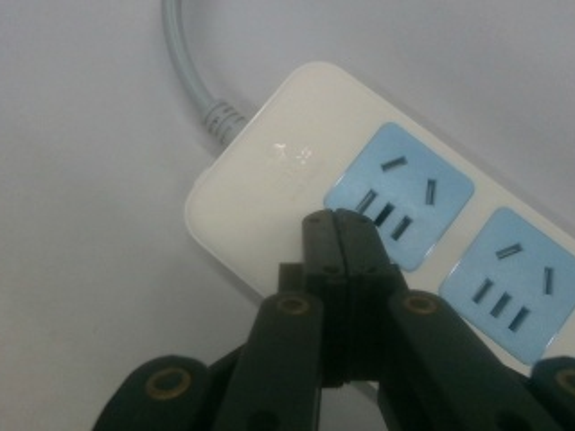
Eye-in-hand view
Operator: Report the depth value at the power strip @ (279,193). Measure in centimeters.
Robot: 11.8
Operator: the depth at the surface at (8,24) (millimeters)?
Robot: 162
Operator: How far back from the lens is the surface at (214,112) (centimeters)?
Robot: 13.3
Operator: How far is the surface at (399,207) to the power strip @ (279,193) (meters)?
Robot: 0.036
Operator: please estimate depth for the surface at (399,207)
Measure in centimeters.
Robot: 11.6
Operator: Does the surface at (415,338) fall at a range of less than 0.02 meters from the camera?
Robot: no
